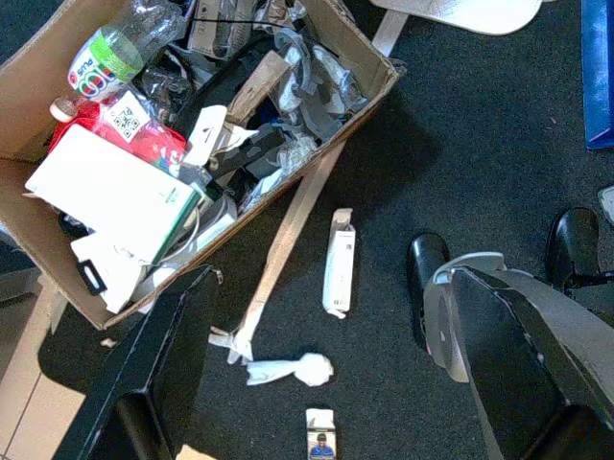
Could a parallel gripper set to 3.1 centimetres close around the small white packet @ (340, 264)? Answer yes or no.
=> no
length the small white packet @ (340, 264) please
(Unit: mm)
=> 173
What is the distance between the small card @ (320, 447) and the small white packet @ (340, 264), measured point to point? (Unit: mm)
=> 310
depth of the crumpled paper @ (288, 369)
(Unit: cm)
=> 63.0
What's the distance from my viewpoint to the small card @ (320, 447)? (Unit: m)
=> 0.630
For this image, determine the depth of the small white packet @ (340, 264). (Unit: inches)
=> 23.8
